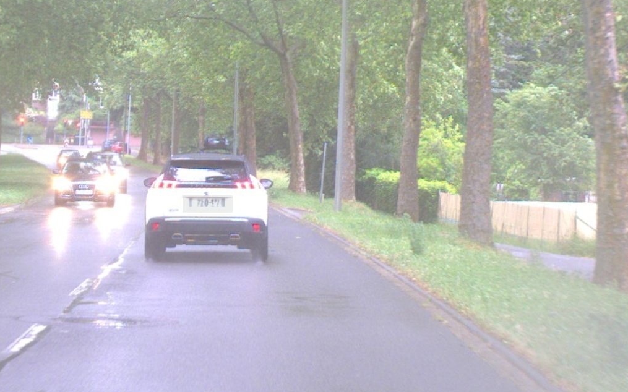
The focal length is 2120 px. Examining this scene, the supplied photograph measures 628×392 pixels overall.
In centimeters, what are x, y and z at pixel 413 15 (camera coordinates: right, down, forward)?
(264, -476, 5612)

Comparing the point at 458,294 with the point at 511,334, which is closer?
the point at 511,334

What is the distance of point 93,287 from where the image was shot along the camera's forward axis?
23759 mm

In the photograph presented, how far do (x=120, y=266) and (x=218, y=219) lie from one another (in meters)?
1.49

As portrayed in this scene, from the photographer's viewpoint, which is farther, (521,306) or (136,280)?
(136,280)

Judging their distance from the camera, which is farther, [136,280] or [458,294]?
[136,280]

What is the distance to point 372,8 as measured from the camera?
62.1m

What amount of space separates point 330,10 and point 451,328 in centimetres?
4942

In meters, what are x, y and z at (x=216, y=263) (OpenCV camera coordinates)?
(-1.35, 0.93, 29.26)

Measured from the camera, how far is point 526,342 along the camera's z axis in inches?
680

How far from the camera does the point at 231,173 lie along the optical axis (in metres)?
29.2

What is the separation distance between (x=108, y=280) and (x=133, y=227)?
3878 mm

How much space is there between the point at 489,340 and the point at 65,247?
11.8 metres

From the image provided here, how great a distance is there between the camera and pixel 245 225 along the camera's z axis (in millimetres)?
28982

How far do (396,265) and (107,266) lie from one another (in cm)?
441

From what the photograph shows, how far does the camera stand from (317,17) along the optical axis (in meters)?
68.2

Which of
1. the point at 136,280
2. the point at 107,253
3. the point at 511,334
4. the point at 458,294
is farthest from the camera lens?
the point at 107,253

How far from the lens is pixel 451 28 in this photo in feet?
206

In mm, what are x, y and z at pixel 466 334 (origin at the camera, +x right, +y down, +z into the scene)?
(1348, 1215, 18724)

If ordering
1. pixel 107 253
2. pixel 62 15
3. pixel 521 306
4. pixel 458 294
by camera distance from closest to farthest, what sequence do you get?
pixel 521 306 < pixel 458 294 < pixel 107 253 < pixel 62 15

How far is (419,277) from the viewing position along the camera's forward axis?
27.1m

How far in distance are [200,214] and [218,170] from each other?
653 millimetres

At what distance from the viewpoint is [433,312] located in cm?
2107
